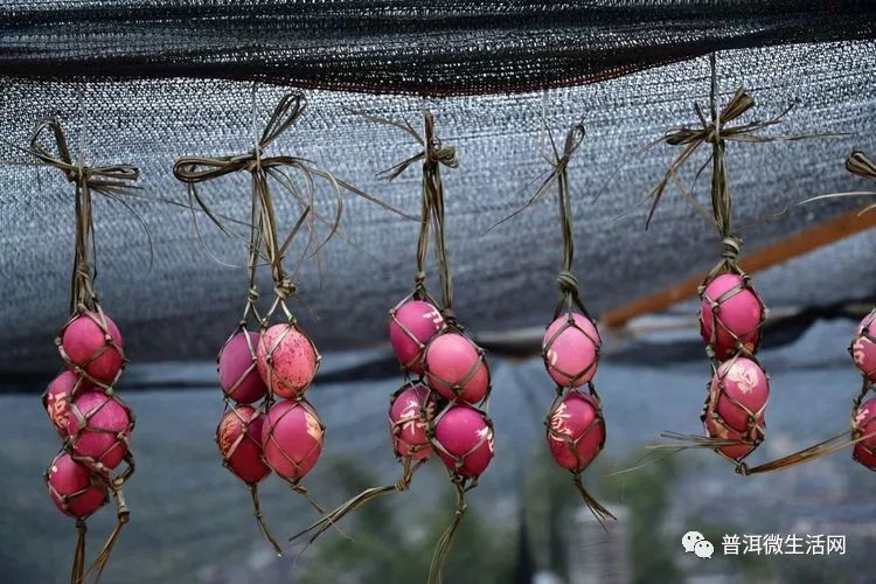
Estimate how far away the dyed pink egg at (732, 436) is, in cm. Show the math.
Opposite edges: (703, 425), (765, 425)
Real span ≈ 6.0 cm
Span in pixels = 765 - 703 = 62 px
Focal length ≈ 1040 px
Distance from the camera = focal length * real span / span in pixels = 1040 * 6.0 / 62 = 100.6 cm
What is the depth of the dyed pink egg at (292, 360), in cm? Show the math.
Opposite edges: (288, 323), (288, 398)
Real span ≈ 7.1 cm
Span in pixels = 398 - 323 = 75 px
Distance from the camera = focal length * real span / span in pixels = 1040 * 7.1 / 75 = 98.5 cm
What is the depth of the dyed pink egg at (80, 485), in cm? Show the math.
Opposite edges: (49, 464), (101, 507)
Real span ≈ 6.5 cm
Span in pixels = sqrt((101 - 49)^2 + (507 - 464)^2) = 67 px
Distance from the camera = focal length * real span / span in pixels = 1040 * 6.5 / 67 = 100.9 cm
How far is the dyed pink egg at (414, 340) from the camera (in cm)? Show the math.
Opposite edges: (428, 301), (402, 365)
Real span ≈ 6.9 cm
Span in pixels = sqrt((428 - 402)^2 + (365 - 301)^2) = 69 px
Distance from the camera = focal length * real span / span in pixels = 1040 * 6.9 / 69 = 104.0 cm
